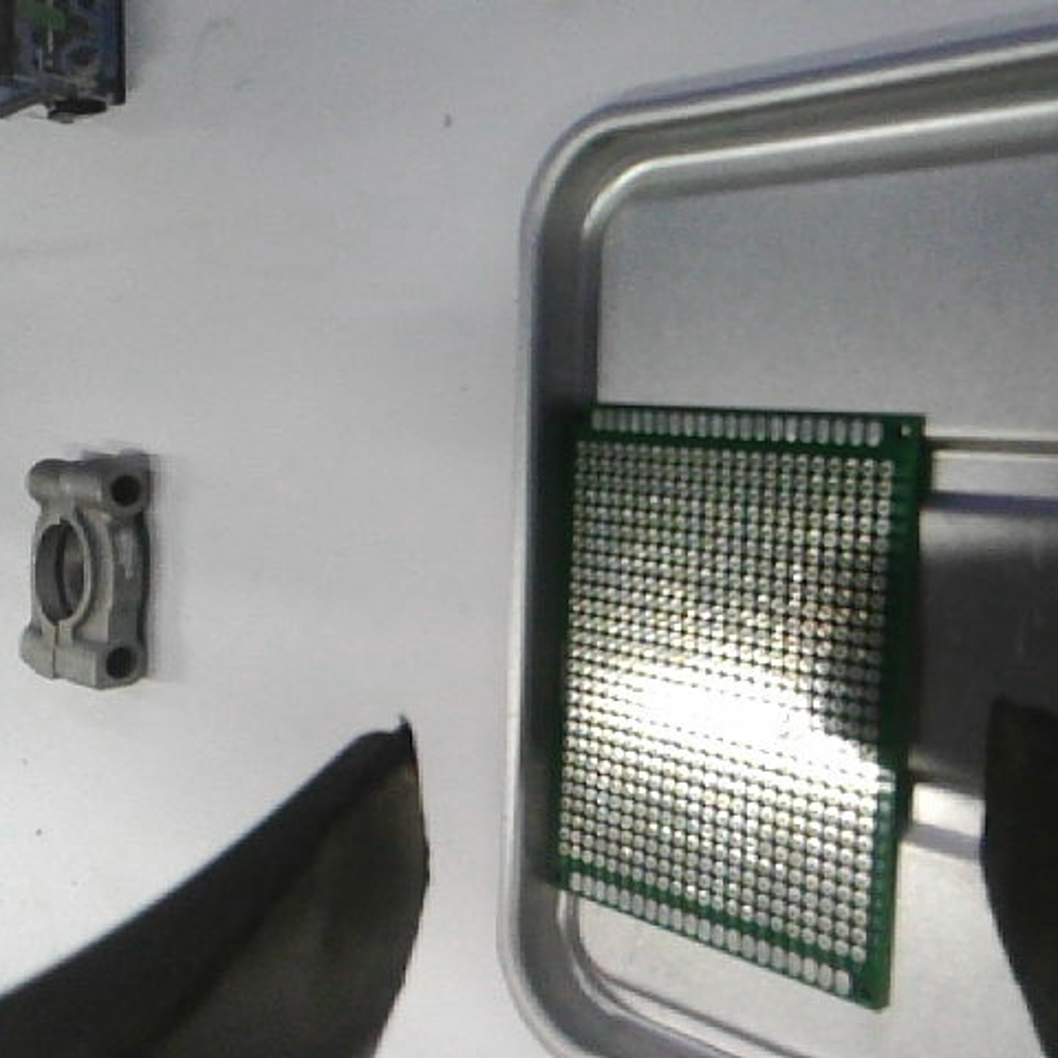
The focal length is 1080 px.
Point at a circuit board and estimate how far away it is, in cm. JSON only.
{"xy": [743, 571], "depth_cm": 15.7}
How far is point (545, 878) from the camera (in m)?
0.178
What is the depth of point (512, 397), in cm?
18.8
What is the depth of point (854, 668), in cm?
14.7
